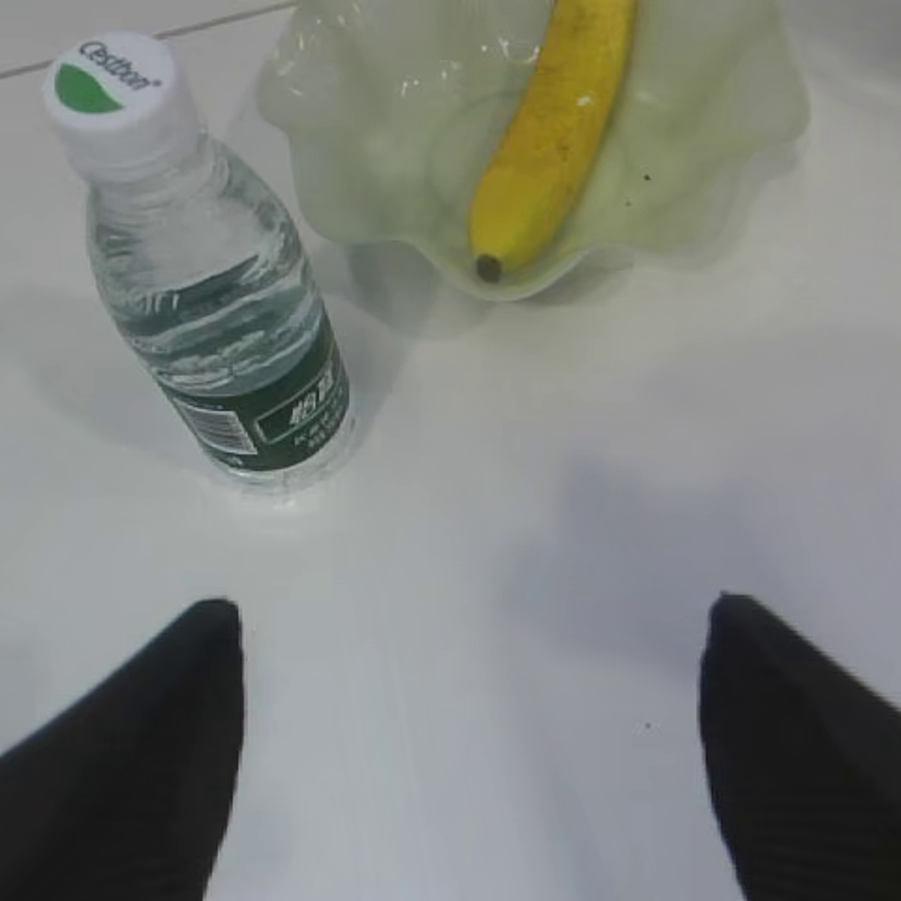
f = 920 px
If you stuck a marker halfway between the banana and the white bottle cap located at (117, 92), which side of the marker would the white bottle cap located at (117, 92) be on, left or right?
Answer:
left
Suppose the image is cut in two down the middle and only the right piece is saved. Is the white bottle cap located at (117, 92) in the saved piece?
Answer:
no
